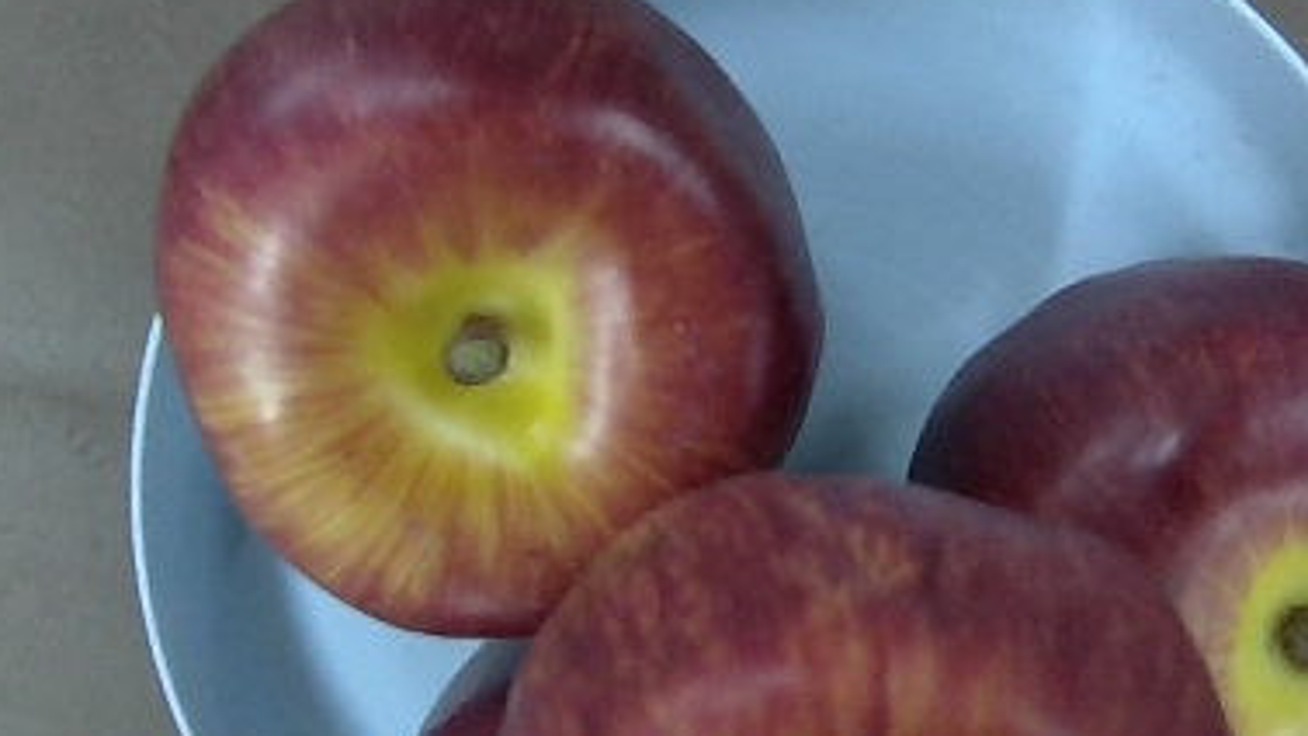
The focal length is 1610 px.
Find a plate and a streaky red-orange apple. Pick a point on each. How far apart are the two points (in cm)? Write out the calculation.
Plate: at (1014, 95), depth ≈ 22.6 cm
Streaky red-orange apple: at (487, 279), depth ≈ 16.6 cm
Offset across the image ≈ 7.2 cm
Depth offset = 22.6 - 16.6 = 6.0 cm
Straight-line distance = sqrt(offset across the image^2 + depth offset^2) = sqrt(7.2^2 + 6.0^2) = 9.4 cm
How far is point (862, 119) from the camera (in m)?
0.228
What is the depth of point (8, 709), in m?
0.246
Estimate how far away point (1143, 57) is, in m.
0.222
